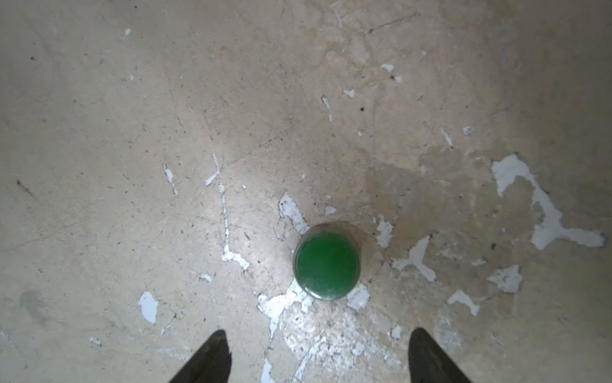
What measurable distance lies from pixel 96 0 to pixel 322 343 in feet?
0.660

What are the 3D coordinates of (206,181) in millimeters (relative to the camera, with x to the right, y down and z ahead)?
(-52, -5, 140)

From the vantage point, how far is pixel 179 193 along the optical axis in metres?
0.143

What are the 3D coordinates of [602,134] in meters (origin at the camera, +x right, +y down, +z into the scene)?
(0.134, -0.024, 0.112)

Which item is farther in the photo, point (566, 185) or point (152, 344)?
point (152, 344)

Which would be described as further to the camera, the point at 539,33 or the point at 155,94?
the point at 155,94

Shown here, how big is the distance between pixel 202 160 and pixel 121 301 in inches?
3.64

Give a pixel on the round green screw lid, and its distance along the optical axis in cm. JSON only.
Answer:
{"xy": [328, 261], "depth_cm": 12.3}

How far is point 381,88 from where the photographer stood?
0.123 metres

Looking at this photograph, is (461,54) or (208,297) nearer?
(461,54)

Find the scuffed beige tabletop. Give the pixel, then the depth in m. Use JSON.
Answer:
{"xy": [106, 123], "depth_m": 0.144}

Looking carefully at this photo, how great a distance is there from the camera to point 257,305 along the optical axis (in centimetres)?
14.5

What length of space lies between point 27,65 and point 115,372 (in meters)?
0.168

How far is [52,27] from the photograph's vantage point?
142mm

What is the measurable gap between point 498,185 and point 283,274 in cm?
11.3

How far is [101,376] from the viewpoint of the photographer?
165mm

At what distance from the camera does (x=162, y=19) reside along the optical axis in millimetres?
133

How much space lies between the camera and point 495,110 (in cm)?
11.7

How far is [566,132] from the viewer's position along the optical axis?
114mm
